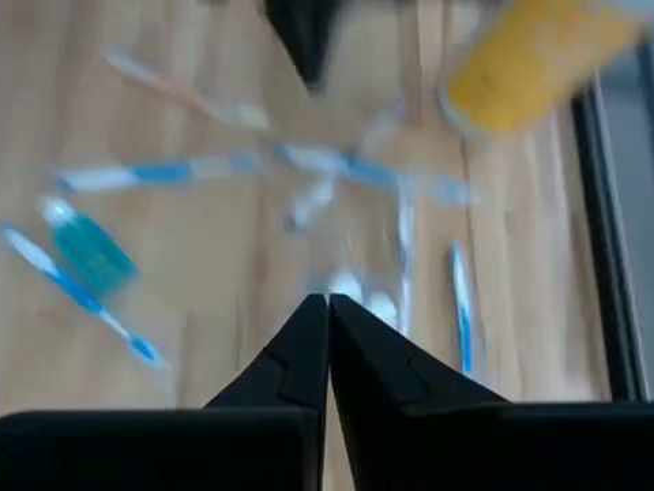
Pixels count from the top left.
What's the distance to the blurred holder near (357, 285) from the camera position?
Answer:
About 42 cm
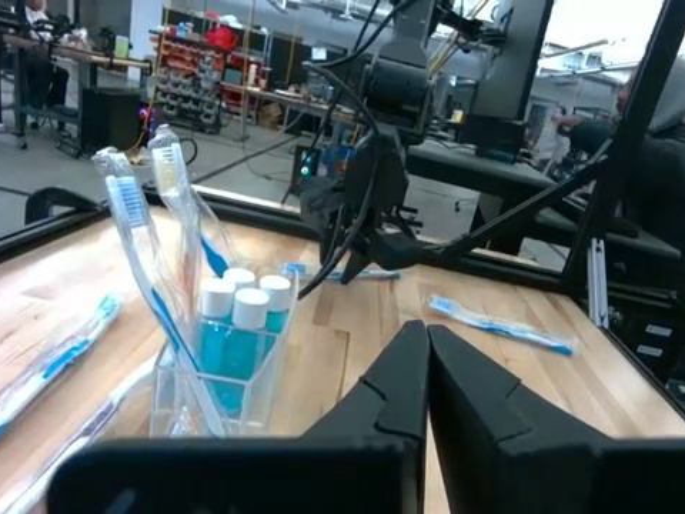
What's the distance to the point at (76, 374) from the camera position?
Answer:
About 33 cm
